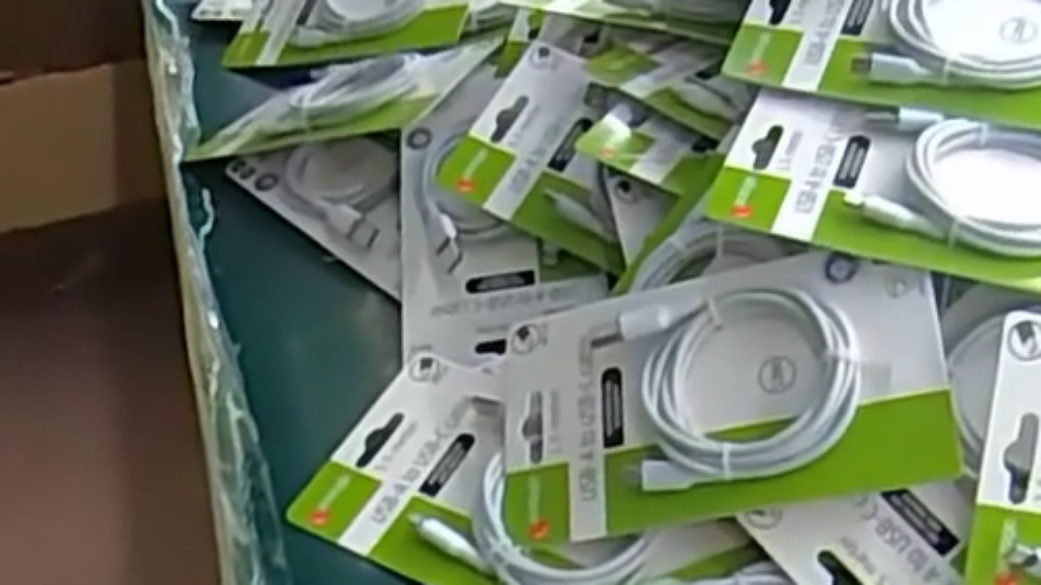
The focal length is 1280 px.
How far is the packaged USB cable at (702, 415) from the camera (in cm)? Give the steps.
Edge pixels: (503, 429), (944, 355)
Real span ~ 17.2 cm
Apparent span = sqrt((944 - 503)**2 + (429 - 355)**2) = 447 px
Depth = focal length * real span / apparent span = 1280 * 17.2 / 447 = 49.3 cm
